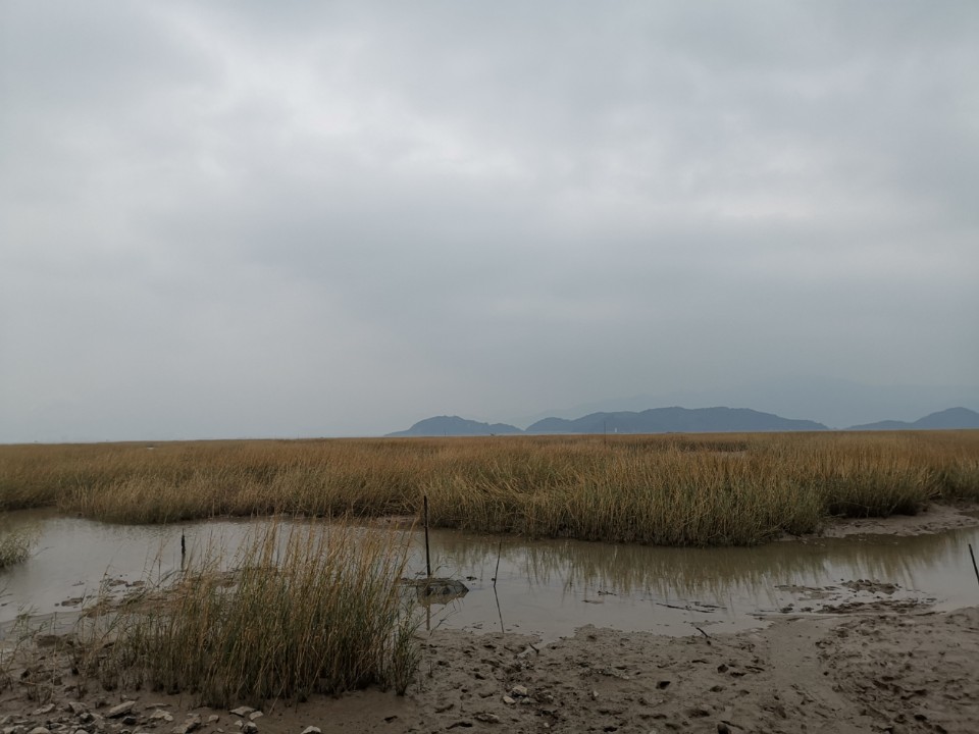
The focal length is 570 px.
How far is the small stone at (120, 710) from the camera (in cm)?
331.4
